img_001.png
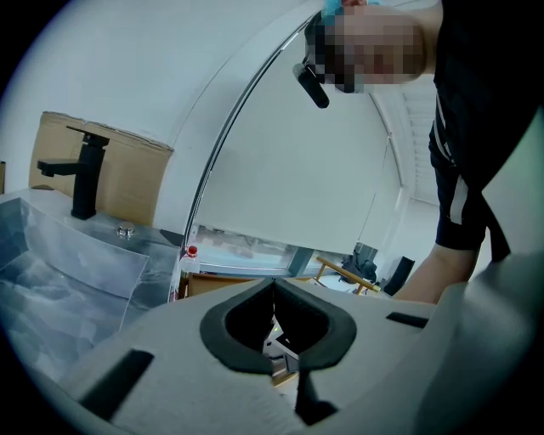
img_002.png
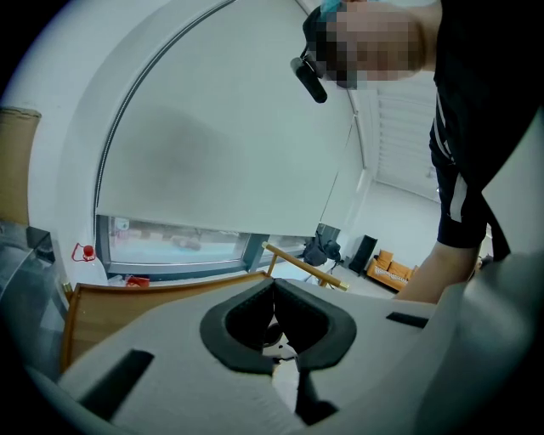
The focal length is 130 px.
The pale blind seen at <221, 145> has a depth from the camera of 18.4in.
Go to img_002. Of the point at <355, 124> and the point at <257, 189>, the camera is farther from the point at <355, 124>.
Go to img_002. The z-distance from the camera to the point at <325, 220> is 64.4in.
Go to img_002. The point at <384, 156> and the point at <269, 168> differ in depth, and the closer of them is the point at <269, 168>.
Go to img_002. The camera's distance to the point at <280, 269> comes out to 46.5in.
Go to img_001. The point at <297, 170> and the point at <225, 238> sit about 24.9in from each other.
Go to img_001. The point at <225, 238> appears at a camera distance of 32.8in.
